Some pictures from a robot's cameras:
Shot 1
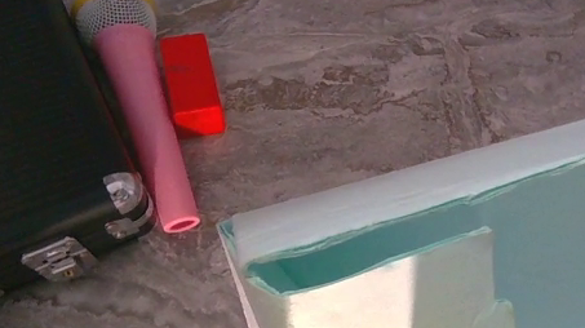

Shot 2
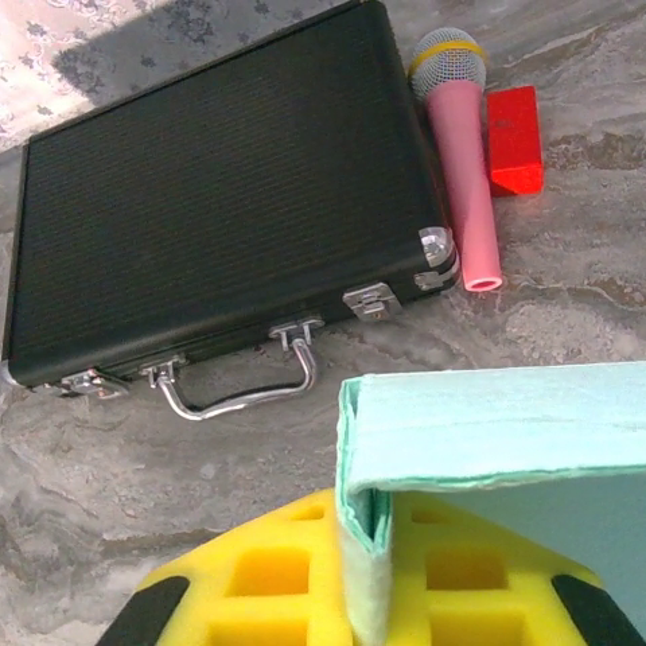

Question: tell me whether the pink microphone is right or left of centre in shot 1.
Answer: left

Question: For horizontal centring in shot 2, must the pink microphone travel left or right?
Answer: left

